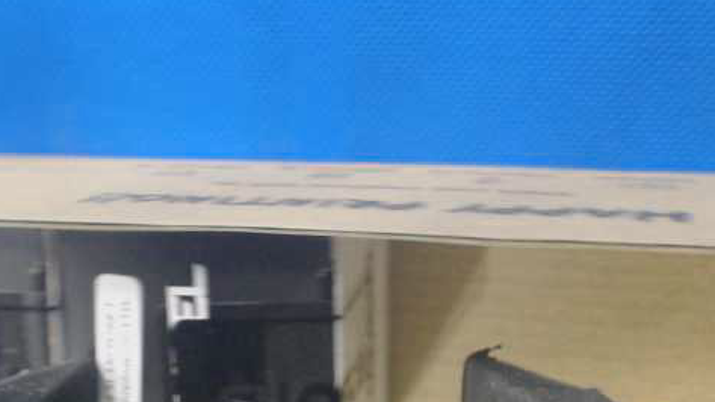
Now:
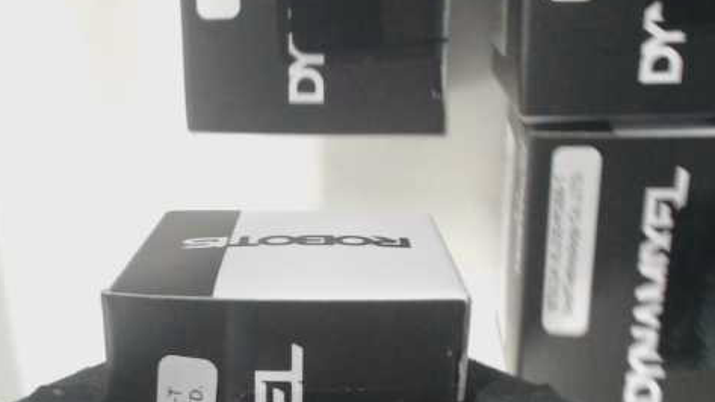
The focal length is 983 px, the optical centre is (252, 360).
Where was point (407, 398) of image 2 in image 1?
moved
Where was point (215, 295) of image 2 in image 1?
moved
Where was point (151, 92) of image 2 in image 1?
out of view
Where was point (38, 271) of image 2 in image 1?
out of view
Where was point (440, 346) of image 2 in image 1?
moved
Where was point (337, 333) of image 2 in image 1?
moved
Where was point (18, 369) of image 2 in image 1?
out of view
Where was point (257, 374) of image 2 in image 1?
moved
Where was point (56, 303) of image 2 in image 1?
out of view
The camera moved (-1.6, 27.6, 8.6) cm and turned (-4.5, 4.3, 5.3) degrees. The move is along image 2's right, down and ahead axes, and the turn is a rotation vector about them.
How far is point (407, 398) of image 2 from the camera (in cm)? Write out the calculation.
In image 1: it moved, so can't triangulate
Estimated depth ≈ 11.8 cm
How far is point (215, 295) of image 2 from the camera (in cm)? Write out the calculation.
In image 1: it moved, so can't triangulate
Estimated depth ≈ 11.9 cm
